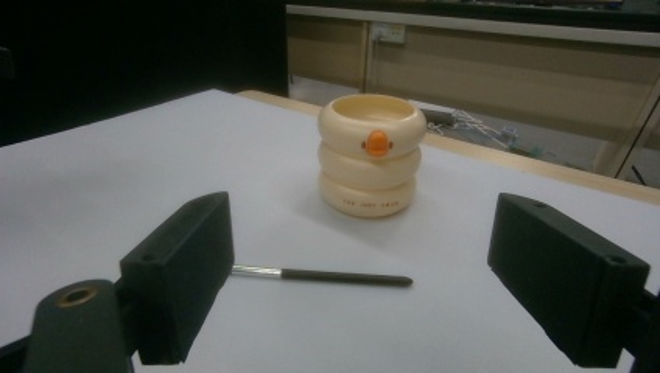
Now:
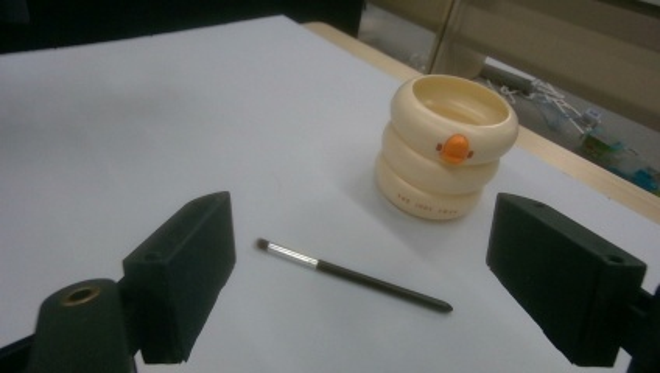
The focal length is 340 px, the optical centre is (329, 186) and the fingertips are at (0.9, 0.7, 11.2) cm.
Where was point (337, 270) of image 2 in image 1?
[301, 274]
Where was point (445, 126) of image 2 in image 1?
[365, 127]
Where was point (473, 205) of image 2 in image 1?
[412, 194]
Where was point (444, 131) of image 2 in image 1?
[364, 131]
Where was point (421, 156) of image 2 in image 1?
[352, 159]
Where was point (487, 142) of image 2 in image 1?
[403, 132]
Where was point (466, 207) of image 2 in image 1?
[405, 197]
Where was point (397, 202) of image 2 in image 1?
[345, 208]
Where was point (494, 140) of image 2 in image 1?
[408, 131]
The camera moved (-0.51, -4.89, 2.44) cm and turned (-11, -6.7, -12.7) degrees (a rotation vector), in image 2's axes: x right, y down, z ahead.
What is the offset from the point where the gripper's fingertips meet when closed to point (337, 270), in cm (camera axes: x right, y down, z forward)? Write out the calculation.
Same point in image 1: (301, 274)
Lens distortion: small
Without the rotation = (301, 274) rotated by (11, 6.7, 12.7) degrees = (330, 203)
Parallax in y = 203 - 270 = -67 px
Pixels from centre = 203 - 186 = 17 px
Depth = (focal length * move down - pixels from centre * move ahead) / parallax = (340 * (-4.89) - 17 * 2.44) / (-67) = (-1662.6 - 41.48) / (-67) = -1704.08 / (-67) = 25.4 cm
Right of the camera = (x - centre x) * depth / focal length = (337 - 329) * 25.4 / 340 = 0.6 cm
Down from the camera = (y - centre y) * depth / focal length = (270 - 186) * 25.4 / 340 = 6.3 cm
From the fingertips = (right, down, depth) - fingertips = (0.6, 6.3, 25.4) - (0.9, 0.7, 11.2) = (-0.3, 5.6, 14.2) cm
Would the fingertips close on that exact spot? no
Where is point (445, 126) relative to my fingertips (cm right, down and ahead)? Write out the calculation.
Same point in image 1: (365, 127)
Lens distortion: small
Without the rotation = (365, 127) rotated by (11, 6.7, 12.7) degrees = (429, 70)
Parallax in y = 70 - 126 = -56 px
Pixels from centre = 70 - 186 = -116 px
Depth = (focal length * move down - pixels from centre * move ahead) / parallax = (340 * (-4.89) - (-116) * 2.44) / (-56) = (-1662.6 - (-283.04)) / (-56) = -1379.56 / (-56) = 24.6 cm
Right of the camera = (x - centre x) * depth / focal length = (445 - 329) * 24.6 / 340 = 8.4 cm
Down from the camera = (y - centre y) * depth / focal length = (126 - 186) * 24.6 / 340 = -4.3 cm
From the fingertips = (right, down, depth) - fingertips = (8.4, -4.3, 24.6) - (0.9, 0.7, 11.2) = (7.5, -5.0, 13.4) cm
Would the fingertips close on that exact spot? no
